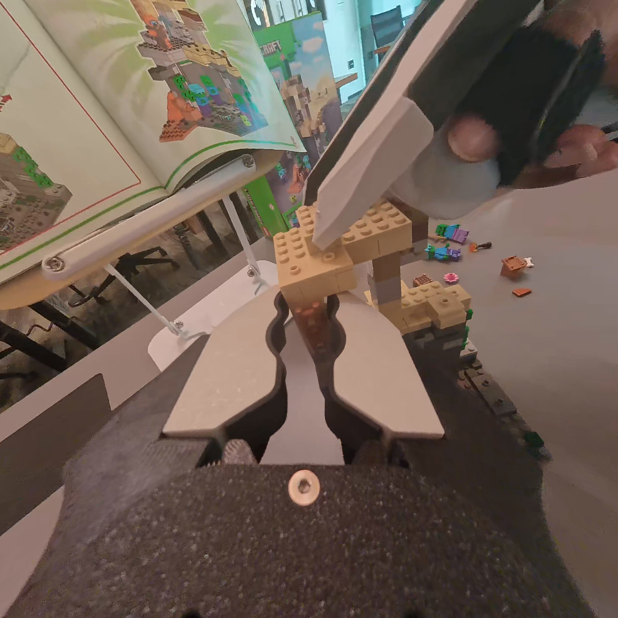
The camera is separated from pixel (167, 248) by 2463 millimeters.
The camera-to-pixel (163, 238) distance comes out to 2709 millimeters.
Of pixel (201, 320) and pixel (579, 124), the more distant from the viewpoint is pixel (201, 320).
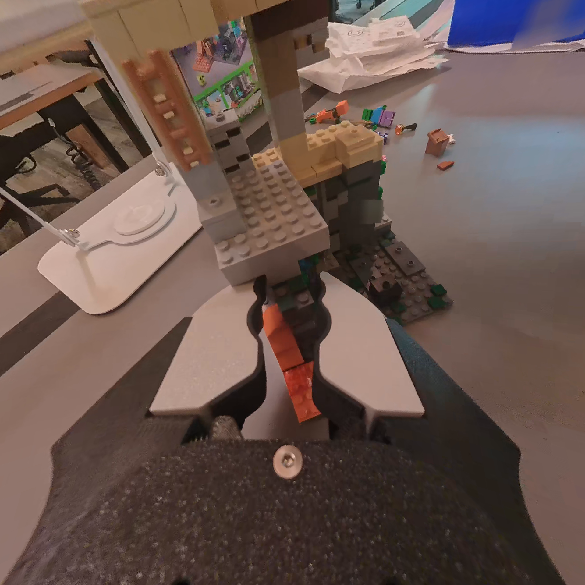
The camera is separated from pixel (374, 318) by 94 millimeters.
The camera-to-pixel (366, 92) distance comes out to 384 millimeters.
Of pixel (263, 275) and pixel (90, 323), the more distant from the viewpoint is pixel (90, 323).
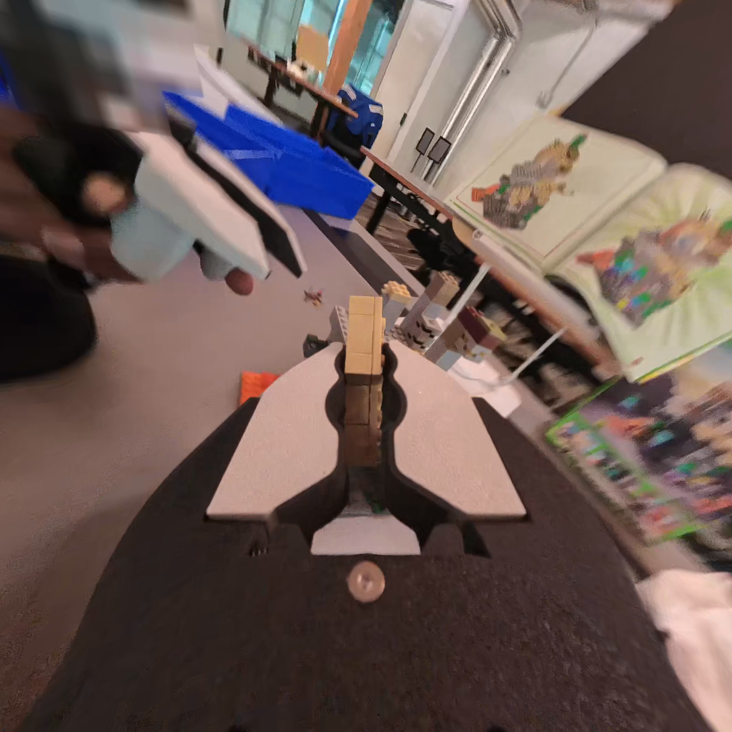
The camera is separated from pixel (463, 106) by 4556 millimeters.
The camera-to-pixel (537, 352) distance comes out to 441 millimeters.
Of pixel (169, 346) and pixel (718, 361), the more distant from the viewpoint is pixel (718, 361).
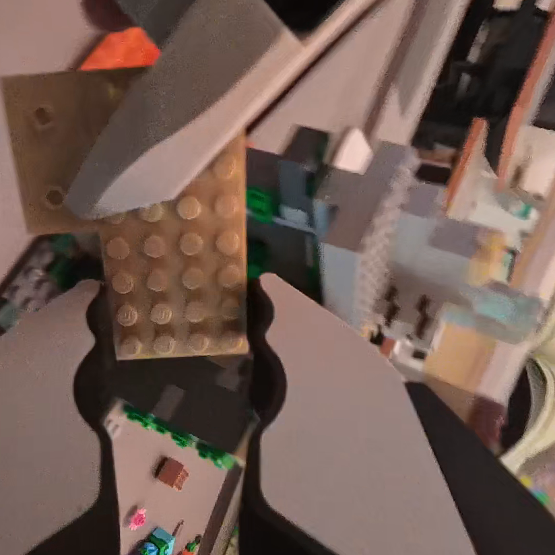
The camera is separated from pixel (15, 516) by 63 millimeters.
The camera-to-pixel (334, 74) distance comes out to 385 millimeters.
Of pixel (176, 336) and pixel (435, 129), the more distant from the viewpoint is pixel (435, 129).
